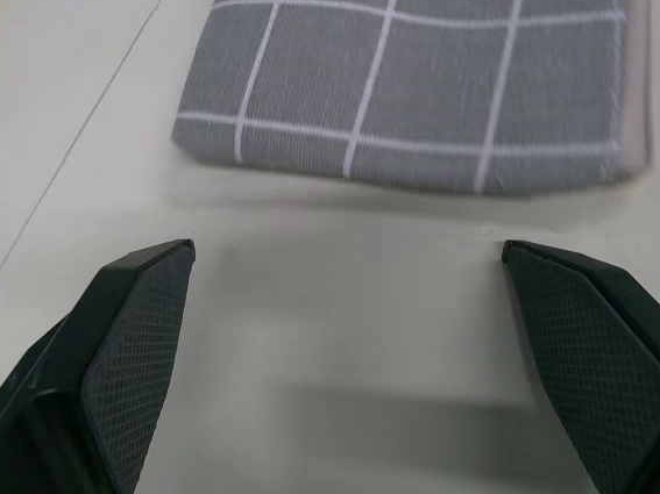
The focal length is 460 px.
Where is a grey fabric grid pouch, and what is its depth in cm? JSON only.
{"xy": [468, 64], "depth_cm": 11.0}
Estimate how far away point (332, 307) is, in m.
0.11
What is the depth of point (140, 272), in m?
0.07
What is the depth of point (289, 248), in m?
0.12
